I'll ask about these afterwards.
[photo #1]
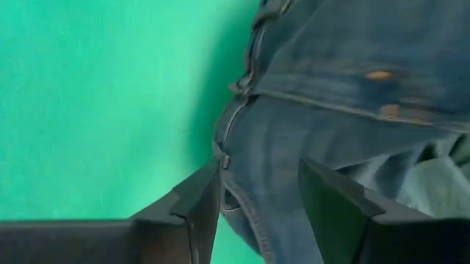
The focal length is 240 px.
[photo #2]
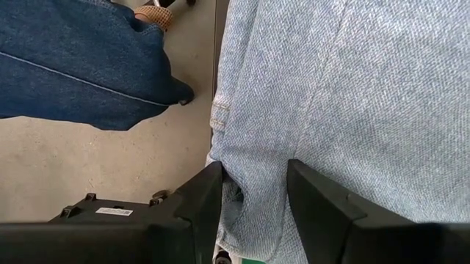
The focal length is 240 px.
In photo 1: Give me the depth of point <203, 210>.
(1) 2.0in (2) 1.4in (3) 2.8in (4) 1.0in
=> (3)
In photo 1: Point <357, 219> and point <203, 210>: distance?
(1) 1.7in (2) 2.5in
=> (1)
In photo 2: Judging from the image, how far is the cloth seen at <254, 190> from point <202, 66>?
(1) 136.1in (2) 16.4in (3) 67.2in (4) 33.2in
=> (4)
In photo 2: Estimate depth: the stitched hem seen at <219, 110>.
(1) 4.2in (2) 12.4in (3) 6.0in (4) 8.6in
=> (1)
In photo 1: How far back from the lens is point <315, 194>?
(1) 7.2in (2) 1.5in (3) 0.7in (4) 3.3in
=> (4)
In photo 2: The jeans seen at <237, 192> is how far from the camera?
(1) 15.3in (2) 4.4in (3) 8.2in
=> (2)
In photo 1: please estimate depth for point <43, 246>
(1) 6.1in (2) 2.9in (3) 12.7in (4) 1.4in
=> (4)
